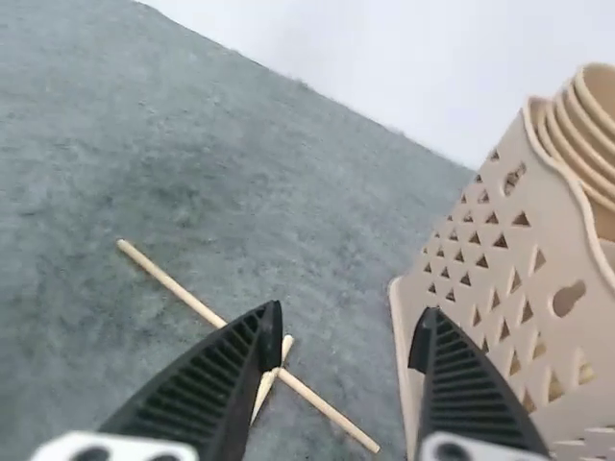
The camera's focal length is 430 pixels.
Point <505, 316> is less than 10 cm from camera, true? no
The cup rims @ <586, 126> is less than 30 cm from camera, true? yes
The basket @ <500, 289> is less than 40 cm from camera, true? yes
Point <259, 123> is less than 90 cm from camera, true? yes
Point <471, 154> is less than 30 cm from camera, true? no
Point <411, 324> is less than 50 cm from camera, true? yes
